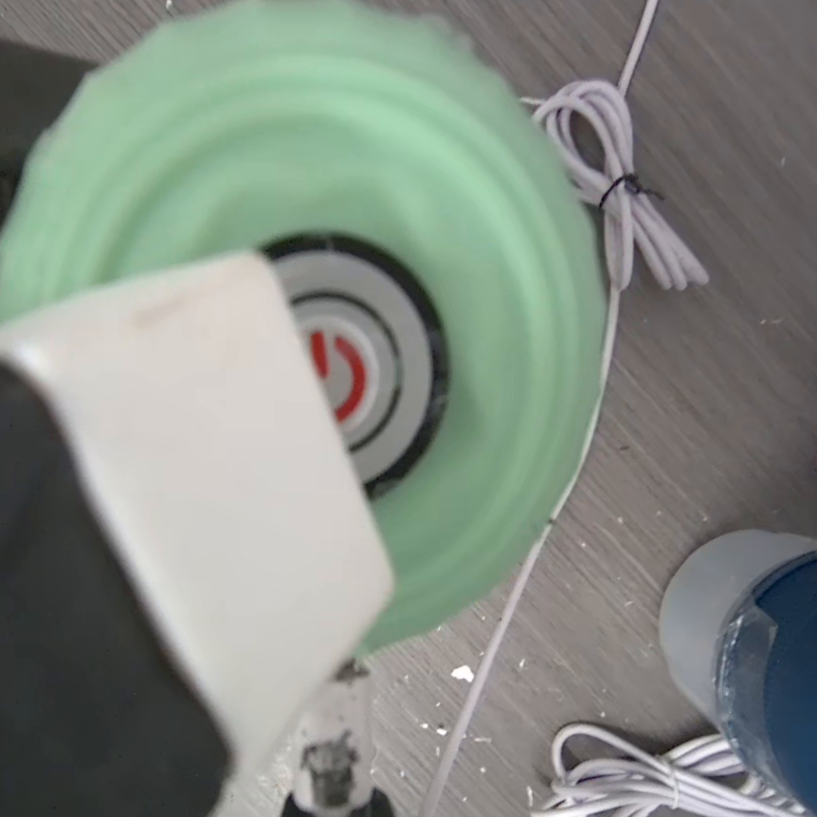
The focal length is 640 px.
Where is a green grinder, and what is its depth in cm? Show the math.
Position in the image: (305, 141)
Edge pixels: (104, 66), (570, 486)
Size in the image = sqrt((570 - 104)**2 + (486 - 66)**2) = 627 px
Physical size ~ 7.0 cm
Distance from the camera = focal length * physical size / size in the image = 640 * 7.0 / 627 = 7.1 cm
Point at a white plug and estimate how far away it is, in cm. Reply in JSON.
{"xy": [334, 757], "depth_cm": 8.1}
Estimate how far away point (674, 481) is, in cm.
28.7
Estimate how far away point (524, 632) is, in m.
0.296
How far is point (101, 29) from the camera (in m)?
0.276
